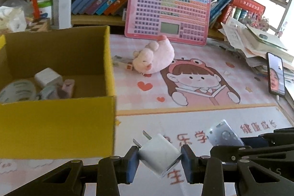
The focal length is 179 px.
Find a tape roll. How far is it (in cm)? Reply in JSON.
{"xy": [17, 90], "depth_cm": 25.7}
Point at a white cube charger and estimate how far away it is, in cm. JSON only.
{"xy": [47, 78], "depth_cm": 30.3}
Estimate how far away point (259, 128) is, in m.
0.382
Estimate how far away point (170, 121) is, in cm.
33.6
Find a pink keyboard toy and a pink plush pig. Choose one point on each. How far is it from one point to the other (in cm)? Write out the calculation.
Pink keyboard toy: at (168, 13), depth ≈ 58.0 cm
Pink plush pig: at (154, 57), depth ≈ 39.8 cm
Gap across the image ≈ 22.6 cm
Depth gap = 58.0 − 39.8 = 18.2 cm
Distance = √(gap across the image² + depth gap²) = √(22.6² + 18.2²) = 29.0 cm
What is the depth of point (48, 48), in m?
0.301
